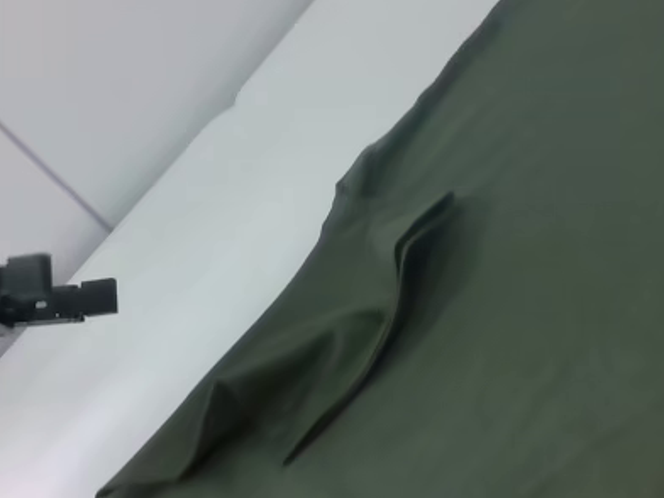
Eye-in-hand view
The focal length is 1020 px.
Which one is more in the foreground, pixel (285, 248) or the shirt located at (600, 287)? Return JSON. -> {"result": "shirt located at (600, 287)"}
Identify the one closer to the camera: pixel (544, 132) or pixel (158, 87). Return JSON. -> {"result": "pixel (544, 132)"}
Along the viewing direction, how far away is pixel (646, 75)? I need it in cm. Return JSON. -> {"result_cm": 54.4}
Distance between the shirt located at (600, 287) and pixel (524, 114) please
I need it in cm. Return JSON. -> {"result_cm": 17.4}
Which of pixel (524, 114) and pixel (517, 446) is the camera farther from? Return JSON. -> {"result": "pixel (524, 114)"}
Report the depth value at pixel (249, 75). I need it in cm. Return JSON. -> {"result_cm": 100.1}
